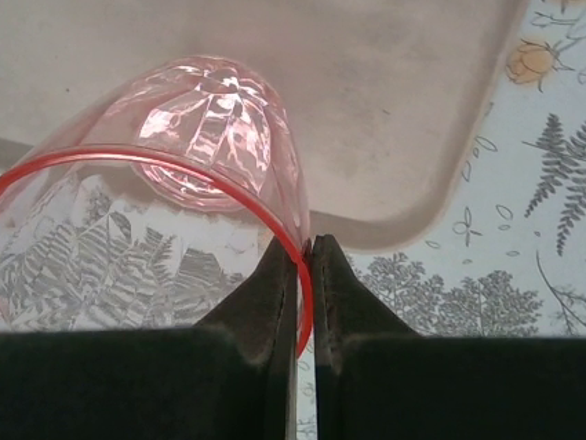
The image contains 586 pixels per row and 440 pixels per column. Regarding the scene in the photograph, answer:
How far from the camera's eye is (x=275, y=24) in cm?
20.9

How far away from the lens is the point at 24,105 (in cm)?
23.5

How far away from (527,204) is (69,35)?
210 millimetres

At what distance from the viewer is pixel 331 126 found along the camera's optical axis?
0.748 feet

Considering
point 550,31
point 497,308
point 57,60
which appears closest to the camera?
point 550,31

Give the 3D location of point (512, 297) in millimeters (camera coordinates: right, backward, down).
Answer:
(109, -267, 38)

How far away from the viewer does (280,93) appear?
0.731ft

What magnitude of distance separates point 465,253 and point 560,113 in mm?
77

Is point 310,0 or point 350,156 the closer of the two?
point 310,0

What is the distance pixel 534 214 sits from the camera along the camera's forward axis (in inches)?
9.60

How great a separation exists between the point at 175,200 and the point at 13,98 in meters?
0.082

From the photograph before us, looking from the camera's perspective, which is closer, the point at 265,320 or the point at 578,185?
the point at 265,320

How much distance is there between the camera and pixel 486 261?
0.258 meters

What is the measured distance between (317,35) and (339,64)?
0.015 m

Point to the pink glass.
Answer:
[189, 149]

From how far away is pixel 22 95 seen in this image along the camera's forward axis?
0.233 m

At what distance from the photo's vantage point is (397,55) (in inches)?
8.28

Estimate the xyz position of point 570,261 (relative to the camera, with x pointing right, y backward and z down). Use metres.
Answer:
(0.132, -0.255, 0.020)
